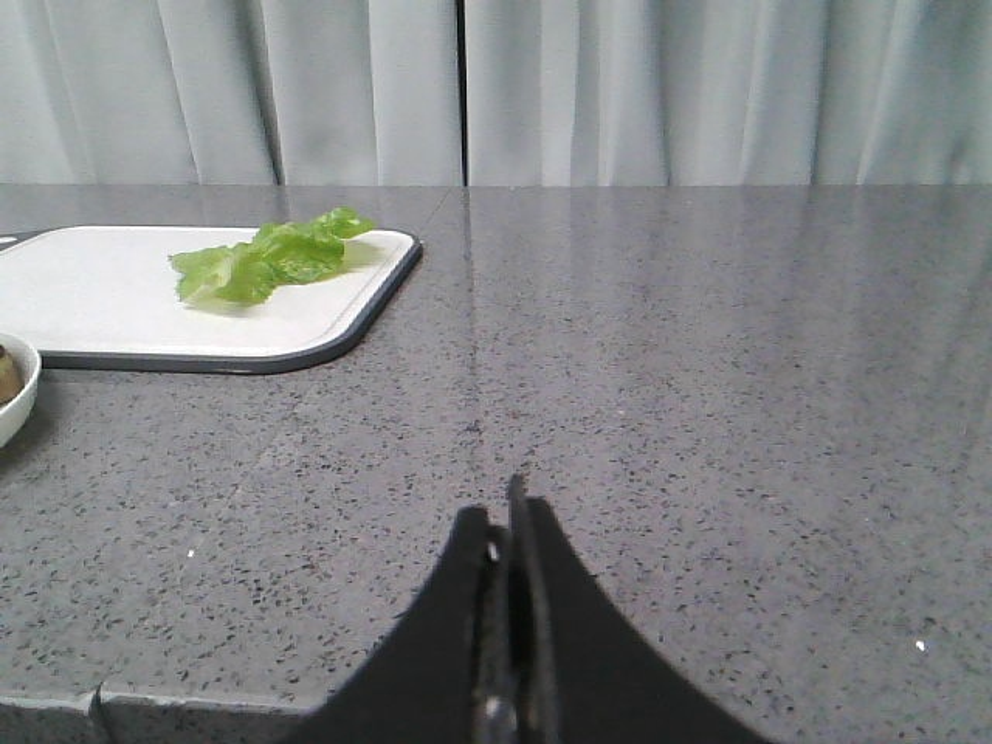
Question: Looking at this frame, how far are the fingertips from the lettuce located at (265, 256)?
Answer: 42.5 centimetres.

